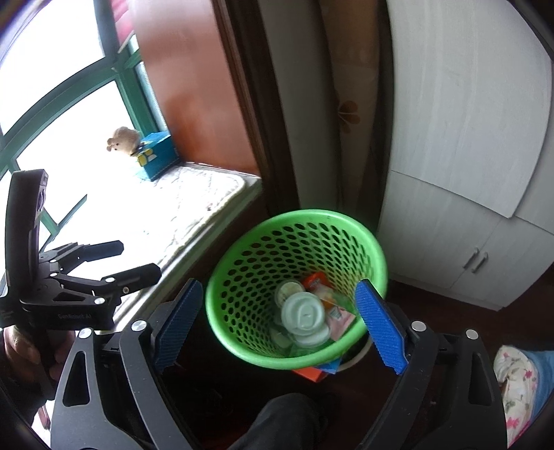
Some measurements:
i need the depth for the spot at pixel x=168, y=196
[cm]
42.9 centimeters
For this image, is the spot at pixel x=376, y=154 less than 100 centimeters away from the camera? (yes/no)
yes
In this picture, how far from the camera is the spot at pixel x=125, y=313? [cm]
24.5 centimeters
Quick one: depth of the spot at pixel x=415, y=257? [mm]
596 millimeters
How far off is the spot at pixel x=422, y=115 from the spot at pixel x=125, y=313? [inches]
25.2 inches
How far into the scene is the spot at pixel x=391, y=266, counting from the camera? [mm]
696 millimeters
